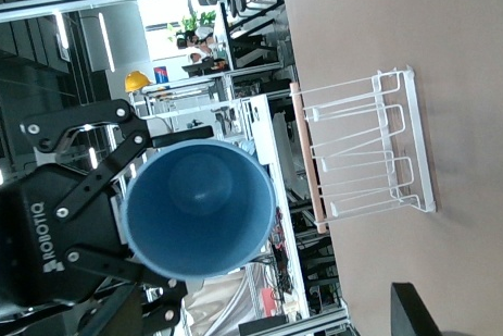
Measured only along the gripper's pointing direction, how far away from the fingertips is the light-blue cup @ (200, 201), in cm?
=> 8.9 cm ahead.
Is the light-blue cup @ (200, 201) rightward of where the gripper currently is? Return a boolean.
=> false
